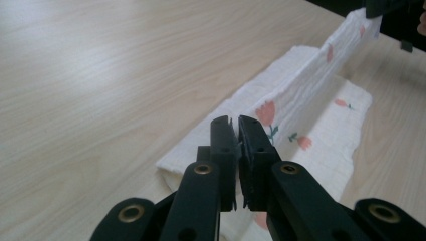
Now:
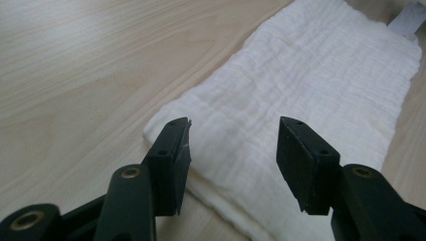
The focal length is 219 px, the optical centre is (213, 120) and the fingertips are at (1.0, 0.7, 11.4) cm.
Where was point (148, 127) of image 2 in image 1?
[165, 163]
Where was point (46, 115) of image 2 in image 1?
[95, 156]
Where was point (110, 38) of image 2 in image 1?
[138, 99]
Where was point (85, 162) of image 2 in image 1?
[121, 189]
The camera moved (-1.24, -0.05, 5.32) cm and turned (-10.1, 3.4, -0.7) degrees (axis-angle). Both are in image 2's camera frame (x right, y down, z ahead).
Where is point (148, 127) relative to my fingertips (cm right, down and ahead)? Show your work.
In image 1: (165, 163)
Lens distortion: small
Corrected for the turn = (165, 163) rotated by (10.1, -3.4, 0.7) degrees = (152, 124)
Parallax in x = 152 - 148 = 4 px, too small to triangulate
Estimated depth ≈ 13.7 cm
Right of the camera = (x - centre x) * depth / focal length = (148 - 213) * 13.7 / 219 = -4.1 cm
Down from the camera = (y - centre y) * depth / focal length = (127 - 120) * 13.7 / 219 = 0.4 cm
From the fingertips = (right, down, depth) - fingertips = (-4.1, 0.4, 13.7) - (1.0, 0.7, 11.4) = (-5.1, -0.3, 2.3) cm
Between the fingers? no
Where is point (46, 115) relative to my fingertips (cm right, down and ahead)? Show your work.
In image 1: (95, 156)
Lens distortion: small
Corrected for the turn = (95, 156) rotated by (10.1, -3.4, 0.7) degrees = (79, 116)
Parallax in x = 79 - 46 = 33 px
Pixels from centre = 79 - 213 = -134 px
Depth = (focal length * move right - pixels from centre * move ahead) / parallax = (219 * (-1.24) - (-134) * 5.32) / 33 = (-271.56 - (-712.88)) / 33 = 441.32 / 33 = 13.4 cm
Right of the camera = (x - centre x) * depth / focal length = (46 - 213) * 13.4 / 219 = -10.2 cm
Down from the camera = (y - centre y) * depth / focal length = (115 - 120) * 13.4 / 219 = -0.3 cm
From the fingertips = (right, down, depth) - fingertips = (-10.2, -0.3, 13.4) - (1.0, 0.7, 11.4) = (-11.2, -1.0, 2.0) cm
Between the fingers? no
